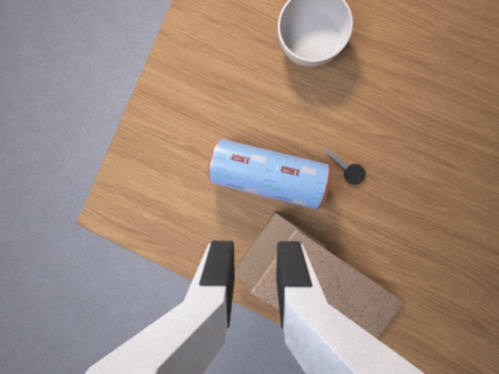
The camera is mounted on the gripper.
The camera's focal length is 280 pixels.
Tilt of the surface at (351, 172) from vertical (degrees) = 90
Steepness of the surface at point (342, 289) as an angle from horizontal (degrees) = 17
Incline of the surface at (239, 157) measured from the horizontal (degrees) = 20
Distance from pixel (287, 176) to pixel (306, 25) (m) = 0.19
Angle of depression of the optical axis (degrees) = 85
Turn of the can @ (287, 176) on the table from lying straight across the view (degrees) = 14
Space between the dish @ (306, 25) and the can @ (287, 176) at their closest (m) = 0.11
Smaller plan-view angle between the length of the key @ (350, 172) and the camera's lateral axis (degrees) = 42
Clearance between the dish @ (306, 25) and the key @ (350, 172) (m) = 0.10
